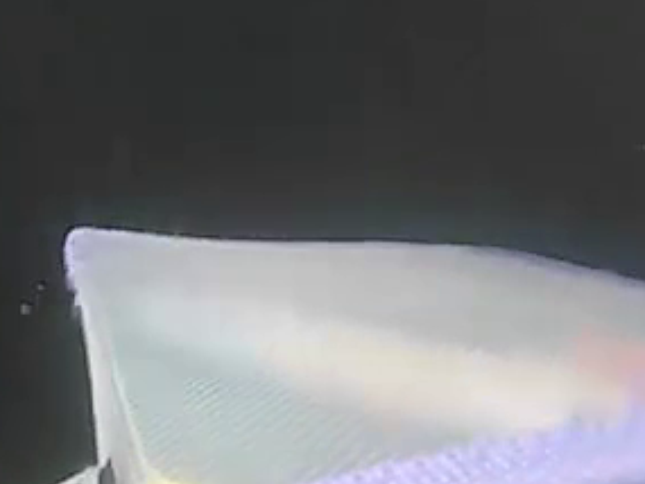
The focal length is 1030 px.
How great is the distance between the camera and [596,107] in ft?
1.37

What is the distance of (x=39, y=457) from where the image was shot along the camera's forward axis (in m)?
0.31

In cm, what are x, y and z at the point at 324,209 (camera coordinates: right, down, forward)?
(0.1, -1.2, 36.6)

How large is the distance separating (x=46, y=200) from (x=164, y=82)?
6.1 cm

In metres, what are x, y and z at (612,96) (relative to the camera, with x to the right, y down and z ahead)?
(0.113, -0.056, 0.421)

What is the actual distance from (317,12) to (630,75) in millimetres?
130

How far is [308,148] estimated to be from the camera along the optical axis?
0.37 m

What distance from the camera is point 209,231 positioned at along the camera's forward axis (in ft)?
1.15

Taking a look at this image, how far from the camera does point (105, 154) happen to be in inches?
13.61

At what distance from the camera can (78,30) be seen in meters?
0.36

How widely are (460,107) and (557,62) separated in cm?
4.9

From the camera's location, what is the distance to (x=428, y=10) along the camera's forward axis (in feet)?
1.33

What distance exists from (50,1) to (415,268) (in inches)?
6.13

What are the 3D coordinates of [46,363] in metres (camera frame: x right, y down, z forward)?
(-0.088, 0.038, 0.318)

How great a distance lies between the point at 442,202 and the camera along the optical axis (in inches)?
15.05

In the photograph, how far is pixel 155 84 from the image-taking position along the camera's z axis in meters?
0.36

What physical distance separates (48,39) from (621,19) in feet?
0.75

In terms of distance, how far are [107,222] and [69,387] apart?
0.188 feet
